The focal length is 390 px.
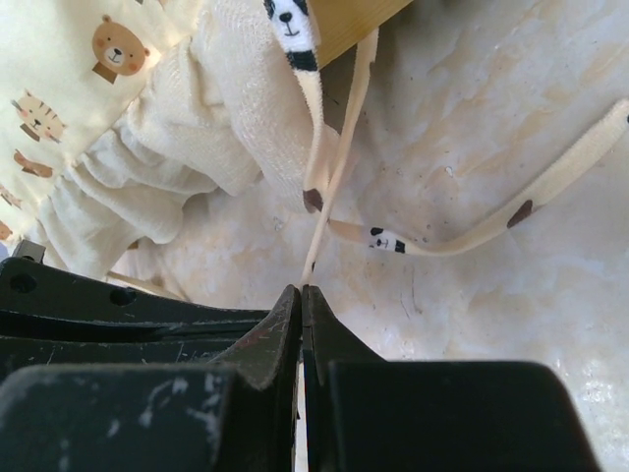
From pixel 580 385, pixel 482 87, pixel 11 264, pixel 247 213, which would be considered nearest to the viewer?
pixel 11 264

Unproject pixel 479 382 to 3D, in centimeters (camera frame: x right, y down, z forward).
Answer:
(1.4, 1.2, 3.3)

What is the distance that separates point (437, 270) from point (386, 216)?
4.5 centimetres

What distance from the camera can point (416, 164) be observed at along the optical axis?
219 mm

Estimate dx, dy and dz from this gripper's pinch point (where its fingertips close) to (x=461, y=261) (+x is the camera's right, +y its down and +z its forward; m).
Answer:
(0.082, -0.009, 0.054)

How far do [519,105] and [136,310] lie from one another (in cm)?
19.3

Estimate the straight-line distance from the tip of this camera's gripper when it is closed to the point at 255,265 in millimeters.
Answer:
178

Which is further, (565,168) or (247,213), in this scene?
(247,213)

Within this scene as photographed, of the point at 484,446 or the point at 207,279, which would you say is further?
the point at 207,279

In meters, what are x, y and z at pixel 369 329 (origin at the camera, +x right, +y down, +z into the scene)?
(0.035, 0.057, 0.244)

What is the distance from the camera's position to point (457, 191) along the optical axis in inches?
8.01

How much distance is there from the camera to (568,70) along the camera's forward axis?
6.62 inches

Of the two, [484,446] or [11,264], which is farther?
[11,264]

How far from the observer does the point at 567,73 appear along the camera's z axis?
16.8 centimetres

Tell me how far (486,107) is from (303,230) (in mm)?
143

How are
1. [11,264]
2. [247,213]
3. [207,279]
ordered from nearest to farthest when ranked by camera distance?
[11,264], [247,213], [207,279]

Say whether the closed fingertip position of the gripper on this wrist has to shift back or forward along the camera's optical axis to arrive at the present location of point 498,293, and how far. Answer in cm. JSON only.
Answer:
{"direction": "forward", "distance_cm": 4.2}

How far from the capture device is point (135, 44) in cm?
20.2

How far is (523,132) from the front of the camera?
0.181 meters

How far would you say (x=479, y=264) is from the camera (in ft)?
0.646

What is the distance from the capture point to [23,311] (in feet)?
0.433

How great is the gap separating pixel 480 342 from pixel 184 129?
188 mm

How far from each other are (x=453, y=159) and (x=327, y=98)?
102mm

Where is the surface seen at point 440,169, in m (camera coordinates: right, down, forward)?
(0.069, -0.038, 0.209)

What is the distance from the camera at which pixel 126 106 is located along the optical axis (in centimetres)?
21.8

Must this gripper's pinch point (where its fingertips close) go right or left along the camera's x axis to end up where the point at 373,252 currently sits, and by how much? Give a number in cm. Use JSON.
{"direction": "right", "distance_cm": 4.1}

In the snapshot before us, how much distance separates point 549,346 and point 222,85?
0.181 m
